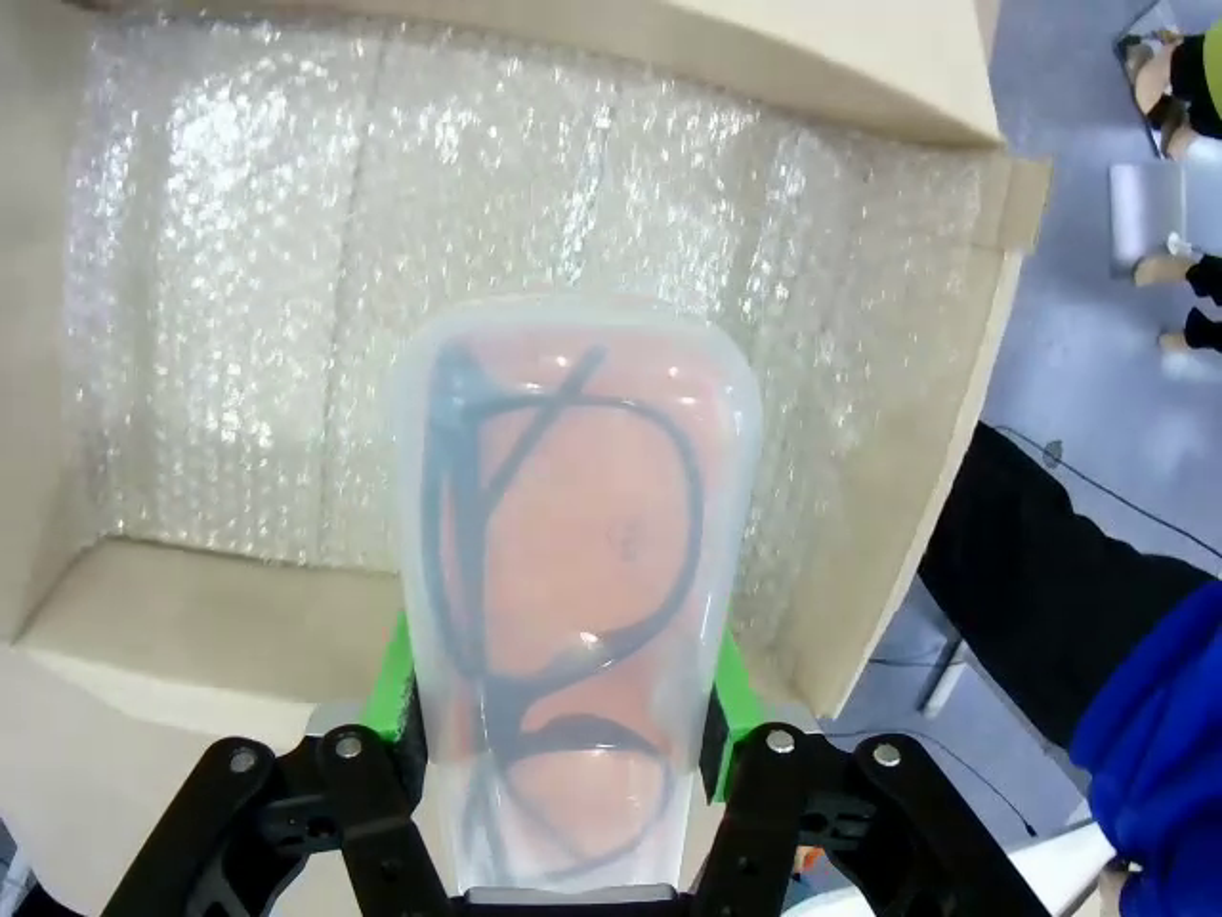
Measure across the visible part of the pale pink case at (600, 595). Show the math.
Physical span: about 5.7 cm
Endpoints: (406, 588), (728, 601)
Span in pixels = sqrt((728 - 406)^2 + (601 - 588)^2) = 322 px
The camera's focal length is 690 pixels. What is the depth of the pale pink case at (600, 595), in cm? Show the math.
Distance from the camera = focal length * physical span / span in pixels = 690 * 5.7 / 322 = 12.2 cm
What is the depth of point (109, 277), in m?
0.232
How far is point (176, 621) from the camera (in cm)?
24.6
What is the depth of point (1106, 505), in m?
1.697
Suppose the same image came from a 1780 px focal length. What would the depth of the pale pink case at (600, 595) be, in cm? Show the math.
Distance from the camera = focal length * physical span / span in pixels = 1780 * 5.7 / 322 = 31.5 cm
